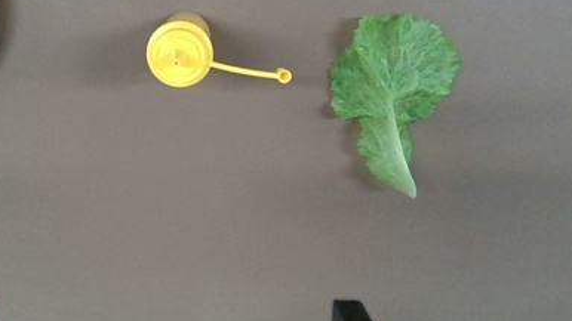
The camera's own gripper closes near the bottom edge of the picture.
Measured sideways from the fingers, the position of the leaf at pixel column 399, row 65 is 19.3 centimetres to the right.
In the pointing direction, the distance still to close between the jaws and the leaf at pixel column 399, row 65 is 37.4 centimetres.
